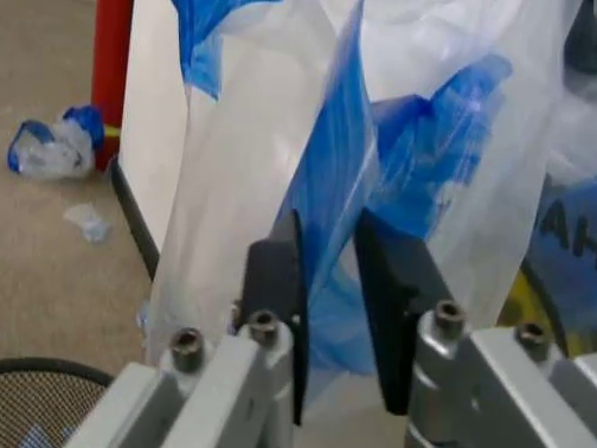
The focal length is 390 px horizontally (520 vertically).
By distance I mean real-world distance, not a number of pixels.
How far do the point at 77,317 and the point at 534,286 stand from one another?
0.653 meters

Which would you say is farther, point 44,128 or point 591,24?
point 44,128

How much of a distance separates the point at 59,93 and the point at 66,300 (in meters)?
0.697

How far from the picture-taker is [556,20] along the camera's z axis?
0.748 ft

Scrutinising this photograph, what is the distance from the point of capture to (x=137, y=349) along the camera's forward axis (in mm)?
633

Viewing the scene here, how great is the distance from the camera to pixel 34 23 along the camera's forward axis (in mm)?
1430

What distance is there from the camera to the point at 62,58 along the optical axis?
1300 mm

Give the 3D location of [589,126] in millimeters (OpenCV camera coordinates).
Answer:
(163, -41, 221)

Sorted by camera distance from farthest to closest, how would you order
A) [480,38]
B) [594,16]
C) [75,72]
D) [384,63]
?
[75,72], [384,63], [480,38], [594,16]

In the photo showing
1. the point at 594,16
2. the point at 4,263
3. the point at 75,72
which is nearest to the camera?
the point at 594,16

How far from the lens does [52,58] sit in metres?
1.270

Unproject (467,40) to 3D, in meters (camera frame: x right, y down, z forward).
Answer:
(0.117, -0.096, 0.273)

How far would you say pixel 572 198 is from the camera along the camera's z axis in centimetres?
22.7

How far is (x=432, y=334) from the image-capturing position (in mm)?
86

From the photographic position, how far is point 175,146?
65.7 centimetres

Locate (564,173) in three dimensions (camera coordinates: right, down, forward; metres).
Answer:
(0.155, -0.022, 0.229)

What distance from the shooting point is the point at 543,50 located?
0.767 feet

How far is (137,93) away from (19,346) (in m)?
0.421

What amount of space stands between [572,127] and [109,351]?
0.632 metres

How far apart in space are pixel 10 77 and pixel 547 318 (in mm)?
1347

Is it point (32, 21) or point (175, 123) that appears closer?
point (175, 123)

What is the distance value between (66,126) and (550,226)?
0.910 meters

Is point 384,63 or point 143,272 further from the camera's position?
point 143,272
